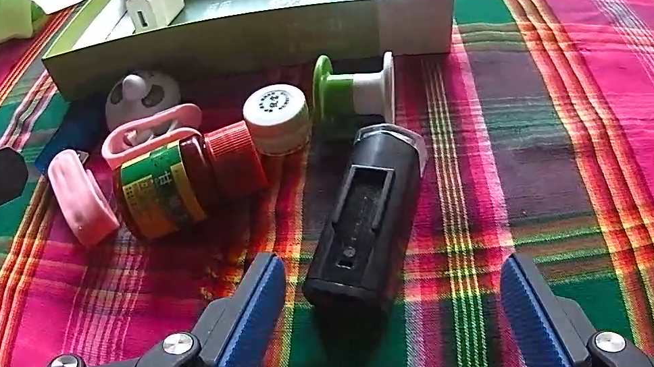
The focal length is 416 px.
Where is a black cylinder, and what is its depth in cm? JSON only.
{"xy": [364, 222], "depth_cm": 12.5}
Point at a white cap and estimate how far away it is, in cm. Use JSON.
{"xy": [276, 114], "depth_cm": 16.0}
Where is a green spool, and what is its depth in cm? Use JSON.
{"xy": [355, 90], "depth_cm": 16.3}
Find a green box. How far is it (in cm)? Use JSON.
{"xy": [256, 33], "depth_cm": 19.0}
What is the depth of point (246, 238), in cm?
14.5
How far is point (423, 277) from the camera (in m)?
0.13
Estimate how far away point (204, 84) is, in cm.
20.3
